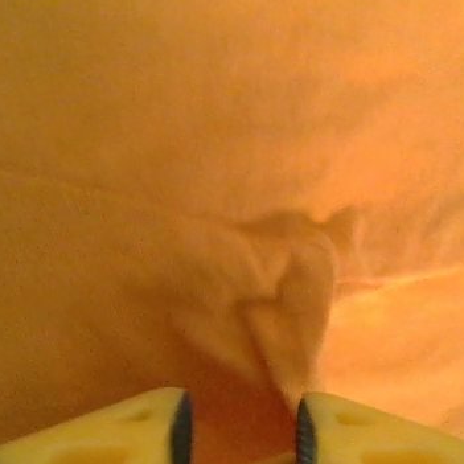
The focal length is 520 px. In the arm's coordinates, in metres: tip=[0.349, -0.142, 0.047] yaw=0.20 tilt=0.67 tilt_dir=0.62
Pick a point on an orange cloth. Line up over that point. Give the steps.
Orange cloth: at (288, 288)
Going straight down, the gripper lands at: (190, 375)
Error right in the image ≈ 0.026 m
Error up in the image ≈ 0.014 m
Image right, in the arm's axes = (cos(yaw), sin(yaw)) = (cos(0.20), sin(0.20)) = (0.980, 0.199)
Image up, in the arm's axes = (-sin(yaw), cos(yaw)) = (-0.199, 0.980)
Move = error right × image right + error up × image up = 0.026 × (0.980, 0.199) + 0.014 × (-0.199, 0.980) = (0.023, 0.019) m
Target = tip + move = (0.349, -0.142) + (0.023, 0.019) = (0.372, -0.123) m
Distance to move = √(0.023² + 0.019²) = 0.030 m
Lined up already (within 0.02 m)? 0.030 ≥ 0.02, so no
